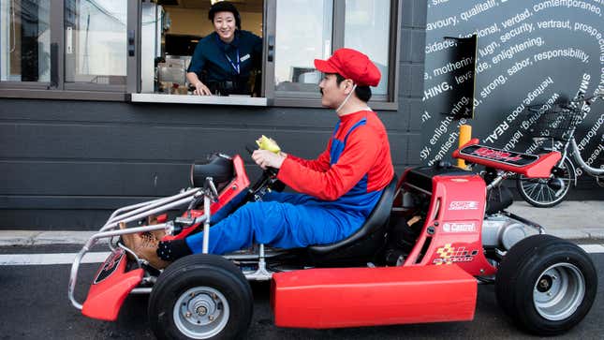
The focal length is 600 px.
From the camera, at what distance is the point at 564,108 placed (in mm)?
7207

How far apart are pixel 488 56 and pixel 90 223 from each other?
16.5 ft

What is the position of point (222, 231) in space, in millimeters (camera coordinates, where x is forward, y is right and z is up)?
(3223, -428, -333)

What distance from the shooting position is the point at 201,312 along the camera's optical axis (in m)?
2.99

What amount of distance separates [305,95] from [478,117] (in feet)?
8.23

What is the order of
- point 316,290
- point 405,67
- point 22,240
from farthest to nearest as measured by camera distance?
point 405,67, point 22,240, point 316,290

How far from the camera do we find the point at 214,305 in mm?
3002

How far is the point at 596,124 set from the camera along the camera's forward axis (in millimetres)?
7789

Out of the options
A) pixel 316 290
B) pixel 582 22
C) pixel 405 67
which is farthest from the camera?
pixel 582 22

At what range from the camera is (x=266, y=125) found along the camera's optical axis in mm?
6082

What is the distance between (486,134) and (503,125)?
0.81ft

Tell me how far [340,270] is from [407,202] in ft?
3.04

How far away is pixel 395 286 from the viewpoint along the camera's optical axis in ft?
9.96

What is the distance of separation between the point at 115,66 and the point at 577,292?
463 centimetres

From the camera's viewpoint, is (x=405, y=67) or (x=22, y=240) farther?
(x=405, y=67)

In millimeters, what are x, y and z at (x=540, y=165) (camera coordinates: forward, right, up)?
(3475, 1385, 27)

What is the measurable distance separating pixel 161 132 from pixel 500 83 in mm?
4236

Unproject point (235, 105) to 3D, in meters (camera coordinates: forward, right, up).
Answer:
(5.98, -0.66, 0.64)

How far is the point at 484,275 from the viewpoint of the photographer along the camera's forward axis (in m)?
3.59

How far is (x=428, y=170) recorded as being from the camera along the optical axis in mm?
3844

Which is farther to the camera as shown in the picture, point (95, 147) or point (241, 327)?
point (95, 147)

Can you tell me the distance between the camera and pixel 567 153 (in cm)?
761

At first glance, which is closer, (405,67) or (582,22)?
(405,67)
